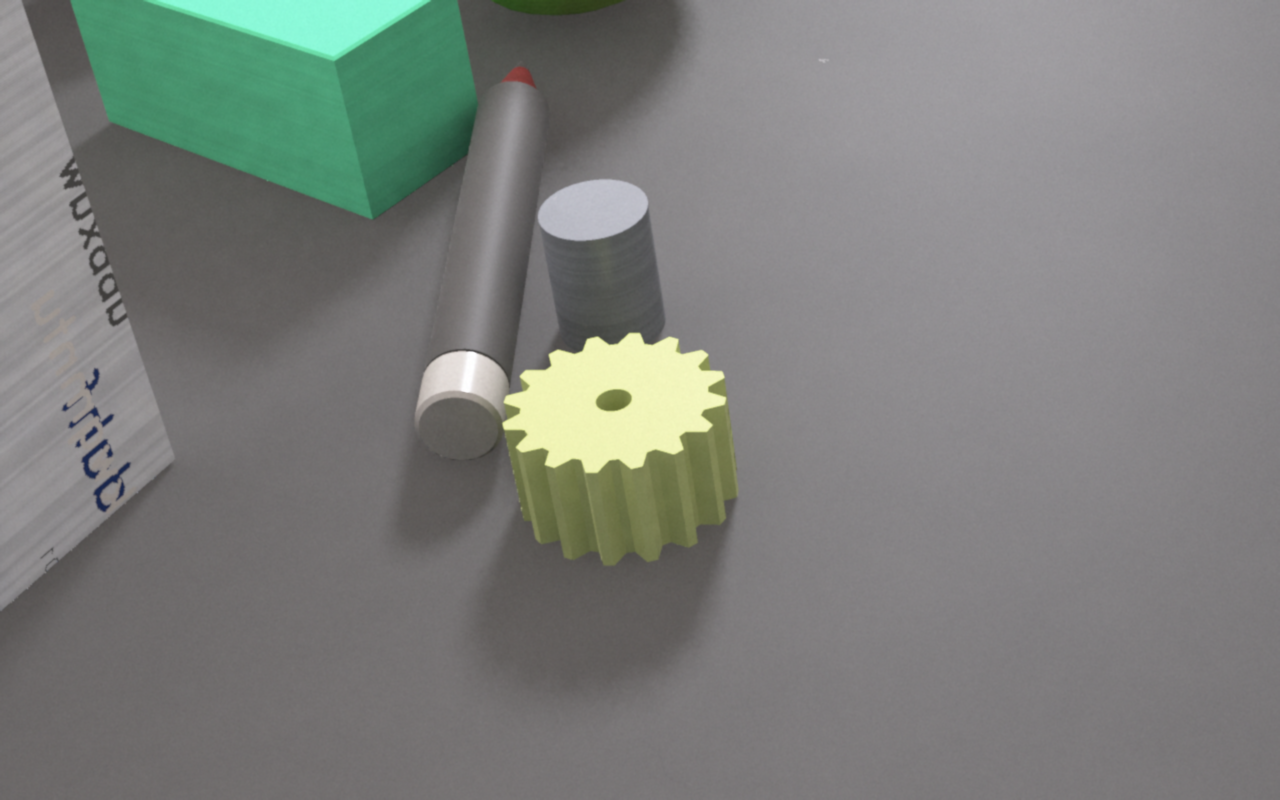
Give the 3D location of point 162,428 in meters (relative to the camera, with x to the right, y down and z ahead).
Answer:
(-0.097, 0.006, 0.445)

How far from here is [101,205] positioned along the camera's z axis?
1.770 ft

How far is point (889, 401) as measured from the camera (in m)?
0.436

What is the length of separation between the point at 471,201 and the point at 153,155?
0.372 feet

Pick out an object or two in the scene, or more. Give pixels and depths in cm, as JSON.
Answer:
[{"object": "gear", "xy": [622, 448], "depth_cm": 39.9}]

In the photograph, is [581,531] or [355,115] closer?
[581,531]

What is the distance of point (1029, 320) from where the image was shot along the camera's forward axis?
0.451m

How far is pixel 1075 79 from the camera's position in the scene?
1.723 feet

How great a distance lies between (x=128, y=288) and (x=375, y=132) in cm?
6.8

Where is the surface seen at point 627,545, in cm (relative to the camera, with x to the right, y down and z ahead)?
(-0.2, 2.7, 40.9)

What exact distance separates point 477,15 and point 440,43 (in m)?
0.082

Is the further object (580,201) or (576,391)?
(580,201)

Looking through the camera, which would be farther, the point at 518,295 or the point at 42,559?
the point at 518,295

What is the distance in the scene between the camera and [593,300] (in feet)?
1.483

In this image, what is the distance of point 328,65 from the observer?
0.493 m

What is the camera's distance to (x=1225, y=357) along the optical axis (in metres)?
0.433

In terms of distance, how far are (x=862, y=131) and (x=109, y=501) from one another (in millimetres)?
197

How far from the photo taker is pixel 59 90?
59.2 centimetres
